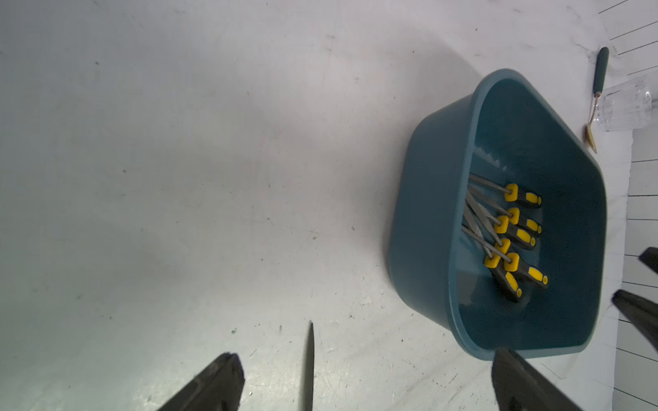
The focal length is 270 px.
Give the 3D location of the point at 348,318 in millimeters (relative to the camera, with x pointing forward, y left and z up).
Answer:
(177, -14, -71)

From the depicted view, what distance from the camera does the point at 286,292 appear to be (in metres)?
0.16

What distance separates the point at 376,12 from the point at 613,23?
56.7 centimetres

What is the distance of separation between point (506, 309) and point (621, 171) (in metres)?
0.53

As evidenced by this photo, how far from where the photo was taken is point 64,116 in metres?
0.11

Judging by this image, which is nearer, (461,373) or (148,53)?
(148,53)

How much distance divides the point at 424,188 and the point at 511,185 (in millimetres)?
158

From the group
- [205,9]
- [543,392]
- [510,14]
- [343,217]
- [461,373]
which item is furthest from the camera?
[510,14]

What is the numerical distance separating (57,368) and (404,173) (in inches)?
7.71

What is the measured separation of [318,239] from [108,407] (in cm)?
11.3

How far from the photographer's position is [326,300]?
0.17 m

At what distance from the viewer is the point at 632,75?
0.51 metres

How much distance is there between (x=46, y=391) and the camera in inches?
4.39

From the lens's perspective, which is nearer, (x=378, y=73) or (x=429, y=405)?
(x=378, y=73)

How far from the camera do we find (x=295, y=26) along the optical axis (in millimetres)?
159

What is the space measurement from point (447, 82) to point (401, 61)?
0.180ft

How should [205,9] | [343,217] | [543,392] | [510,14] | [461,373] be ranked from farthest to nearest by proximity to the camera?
[510,14]
[461,373]
[343,217]
[205,9]
[543,392]

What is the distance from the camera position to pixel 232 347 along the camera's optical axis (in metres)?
0.14

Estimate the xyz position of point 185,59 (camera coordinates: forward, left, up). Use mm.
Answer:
(133, 65, 63)

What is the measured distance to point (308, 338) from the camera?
0.16m

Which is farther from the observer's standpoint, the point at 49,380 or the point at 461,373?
the point at 461,373

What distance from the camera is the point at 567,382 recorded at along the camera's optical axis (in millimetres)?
374

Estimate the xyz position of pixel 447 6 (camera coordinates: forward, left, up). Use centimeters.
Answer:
(22.5, -10.3, 16.1)
